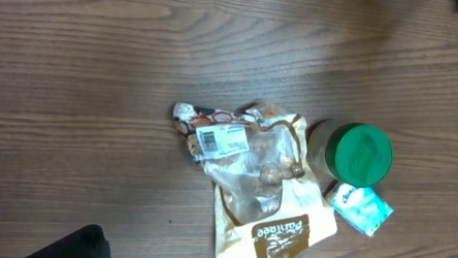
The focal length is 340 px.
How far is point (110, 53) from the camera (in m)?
0.353
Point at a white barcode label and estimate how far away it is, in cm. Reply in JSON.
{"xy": [221, 137], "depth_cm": 34.6}
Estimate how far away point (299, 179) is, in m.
0.386
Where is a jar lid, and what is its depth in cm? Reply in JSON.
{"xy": [358, 152], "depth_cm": 34.2}
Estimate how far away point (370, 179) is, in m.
0.348
